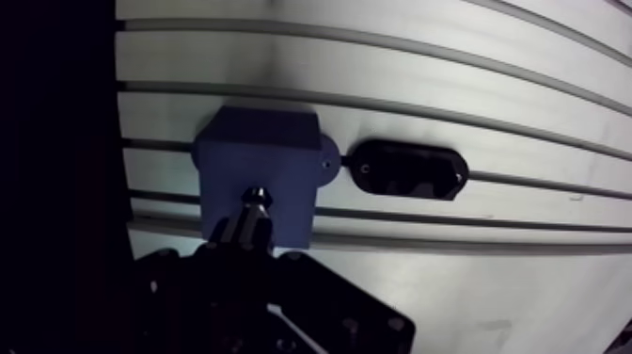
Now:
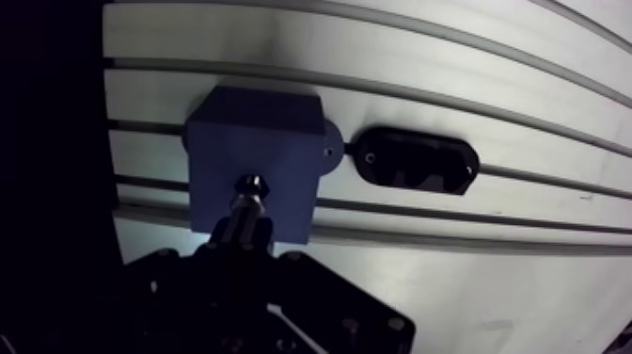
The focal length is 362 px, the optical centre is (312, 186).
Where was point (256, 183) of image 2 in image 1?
[260, 194]
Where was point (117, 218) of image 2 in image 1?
[131, 230]
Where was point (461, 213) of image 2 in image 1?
[453, 217]
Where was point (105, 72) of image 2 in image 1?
[118, 94]
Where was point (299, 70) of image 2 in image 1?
[297, 90]
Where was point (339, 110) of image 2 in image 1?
[335, 126]
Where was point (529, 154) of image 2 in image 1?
[517, 160]
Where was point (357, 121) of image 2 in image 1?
[352, 135]
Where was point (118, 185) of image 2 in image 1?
[133, 199]
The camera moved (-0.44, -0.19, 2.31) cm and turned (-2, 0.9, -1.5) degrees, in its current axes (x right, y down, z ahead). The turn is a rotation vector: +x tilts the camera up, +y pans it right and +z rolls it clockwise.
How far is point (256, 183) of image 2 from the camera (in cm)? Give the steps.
Same point in image 1: (260, 194)
Lens distortion: small
With the camera's turn undone = (260, 194) rotated by (2, -0.9, 1.5) degrees = (254, 180)
Parallax in y = 180 - 183 = -3 px, too small to triangulate
Depth ≈ 19.8 cm
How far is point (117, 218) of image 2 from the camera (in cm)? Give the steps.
Same point in image 1: (131, 230)
Lens distortion: too large to triangulate
Depth ≈ 28.0 cm
